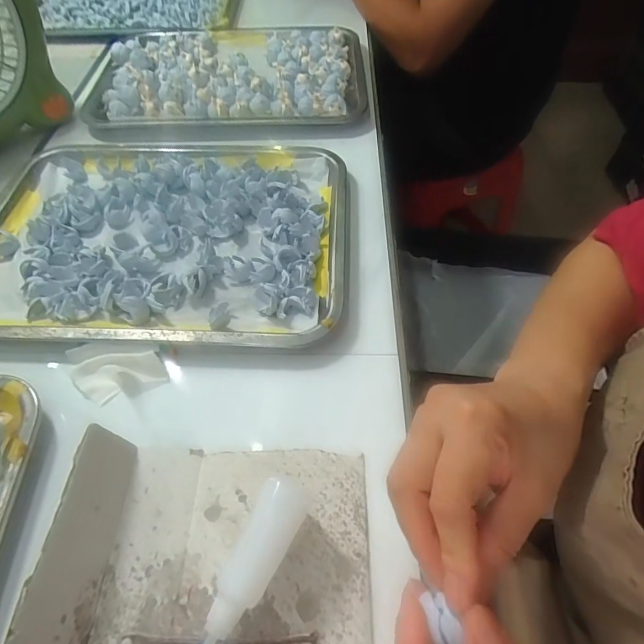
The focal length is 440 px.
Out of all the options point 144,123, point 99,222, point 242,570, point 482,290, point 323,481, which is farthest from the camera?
point 482,290

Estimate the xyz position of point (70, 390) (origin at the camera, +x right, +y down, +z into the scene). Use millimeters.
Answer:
(-190, 52, 335)

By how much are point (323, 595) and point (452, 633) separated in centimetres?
9.1

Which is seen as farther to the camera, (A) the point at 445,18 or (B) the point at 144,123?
(A) the point at 445,18

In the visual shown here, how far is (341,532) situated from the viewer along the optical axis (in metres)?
0.274

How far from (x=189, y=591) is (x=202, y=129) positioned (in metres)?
0.466

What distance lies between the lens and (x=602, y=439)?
23.5 cm

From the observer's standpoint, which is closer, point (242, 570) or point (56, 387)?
point (242, 570)

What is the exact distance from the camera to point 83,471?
258 millimetres

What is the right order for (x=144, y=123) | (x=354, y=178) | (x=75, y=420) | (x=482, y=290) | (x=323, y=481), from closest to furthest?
(x=323, y=481)
(x=75, y=420)
(x=354, y=178)
(x=144, y=123)
(x=482, y=290)

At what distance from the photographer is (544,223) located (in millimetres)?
1870

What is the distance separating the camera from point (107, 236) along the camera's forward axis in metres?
0.416

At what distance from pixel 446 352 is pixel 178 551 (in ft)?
1.929

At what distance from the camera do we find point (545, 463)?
206mm

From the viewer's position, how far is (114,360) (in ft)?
1.130

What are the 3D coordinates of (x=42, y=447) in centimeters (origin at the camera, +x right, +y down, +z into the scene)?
(-19.5, 8.7, 30.9)

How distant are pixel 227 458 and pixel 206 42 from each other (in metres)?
0.597

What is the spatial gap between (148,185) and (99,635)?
14.99 inches

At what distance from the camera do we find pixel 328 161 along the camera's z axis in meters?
0.475

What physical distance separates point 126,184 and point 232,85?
20.8 cm

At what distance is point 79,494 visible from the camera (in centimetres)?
25.2

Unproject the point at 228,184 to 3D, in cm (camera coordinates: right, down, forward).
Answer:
(-9.5, -13.9, 45.1)
